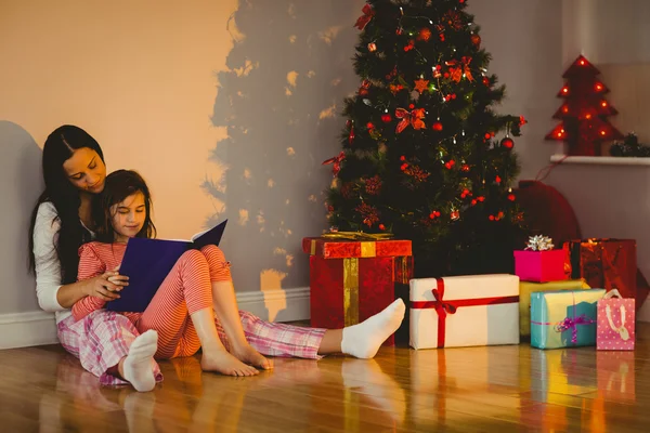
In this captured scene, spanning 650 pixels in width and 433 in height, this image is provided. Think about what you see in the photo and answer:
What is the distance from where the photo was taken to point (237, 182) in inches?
164

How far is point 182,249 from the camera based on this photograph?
10.1 feet

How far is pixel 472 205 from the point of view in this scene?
382 cm

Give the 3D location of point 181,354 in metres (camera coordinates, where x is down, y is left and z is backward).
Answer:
(0.49, 0.50, -3.37)

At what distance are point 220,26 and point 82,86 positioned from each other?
0.70 meters

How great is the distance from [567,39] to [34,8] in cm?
252

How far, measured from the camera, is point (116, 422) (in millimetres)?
2439

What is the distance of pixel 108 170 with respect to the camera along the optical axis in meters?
3.77

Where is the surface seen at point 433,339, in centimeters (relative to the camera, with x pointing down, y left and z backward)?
(45, -40, -352)

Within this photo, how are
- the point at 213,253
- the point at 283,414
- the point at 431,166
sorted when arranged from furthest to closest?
1. the point at 431,166
2. the point at 213,253
3. the point at 283,414

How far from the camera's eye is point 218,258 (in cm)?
313

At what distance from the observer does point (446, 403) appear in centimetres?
261

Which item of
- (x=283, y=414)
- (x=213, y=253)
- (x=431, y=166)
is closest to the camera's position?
(x=283, y=414)

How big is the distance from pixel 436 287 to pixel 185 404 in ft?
3.93

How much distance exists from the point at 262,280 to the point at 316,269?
25.1 inches

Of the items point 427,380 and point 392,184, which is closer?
point 427,380

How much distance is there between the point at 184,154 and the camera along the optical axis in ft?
13.1

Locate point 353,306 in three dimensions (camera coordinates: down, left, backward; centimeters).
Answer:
(34, -11, -365)

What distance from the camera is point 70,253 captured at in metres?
3.39

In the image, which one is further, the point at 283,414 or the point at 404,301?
the point at 404,301

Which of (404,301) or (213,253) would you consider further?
(404,301)

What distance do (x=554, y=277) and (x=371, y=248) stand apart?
72 cm

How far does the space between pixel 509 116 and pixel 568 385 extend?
1431 mm
